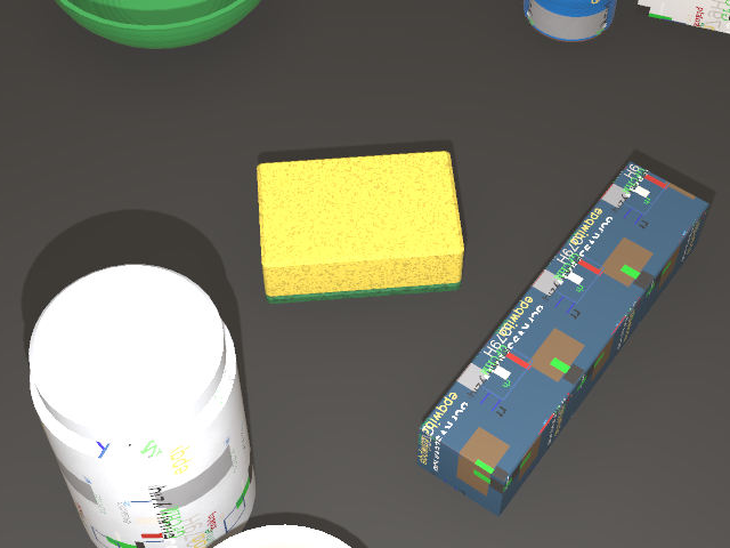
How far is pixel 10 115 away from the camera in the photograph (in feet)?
2.599

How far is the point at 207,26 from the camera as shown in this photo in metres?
0.774

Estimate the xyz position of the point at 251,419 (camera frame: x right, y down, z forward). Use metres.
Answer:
(-0.054, 0.070, 0.687)

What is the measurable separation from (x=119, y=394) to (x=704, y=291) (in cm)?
32.8

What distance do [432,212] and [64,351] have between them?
228mm

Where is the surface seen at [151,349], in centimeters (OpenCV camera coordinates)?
(-8.2, 2.9, 54.7)

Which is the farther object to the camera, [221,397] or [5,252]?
[5,252]

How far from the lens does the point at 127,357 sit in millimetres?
545

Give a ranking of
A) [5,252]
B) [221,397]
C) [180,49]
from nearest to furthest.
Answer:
[221,397], [5,252], [180,49]

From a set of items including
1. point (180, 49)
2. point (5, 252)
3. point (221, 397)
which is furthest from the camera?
point (180, 49)

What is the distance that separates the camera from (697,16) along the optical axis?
0.820 meters

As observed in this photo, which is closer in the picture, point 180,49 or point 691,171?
point 691,171

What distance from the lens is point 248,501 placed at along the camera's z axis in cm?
64.1

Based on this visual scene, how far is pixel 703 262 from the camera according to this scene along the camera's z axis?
28.97 inches

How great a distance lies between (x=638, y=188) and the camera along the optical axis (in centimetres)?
71.4

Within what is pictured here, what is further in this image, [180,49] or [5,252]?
[180,49]

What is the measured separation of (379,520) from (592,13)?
12.54 inches

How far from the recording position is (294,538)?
1.972 ft

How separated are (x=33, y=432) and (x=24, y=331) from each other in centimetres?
5.7

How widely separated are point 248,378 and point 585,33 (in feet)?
0.934

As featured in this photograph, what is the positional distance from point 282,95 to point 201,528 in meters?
0.282

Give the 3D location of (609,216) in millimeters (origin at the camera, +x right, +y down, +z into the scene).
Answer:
(121, -28, 705)

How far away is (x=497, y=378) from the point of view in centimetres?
65.4
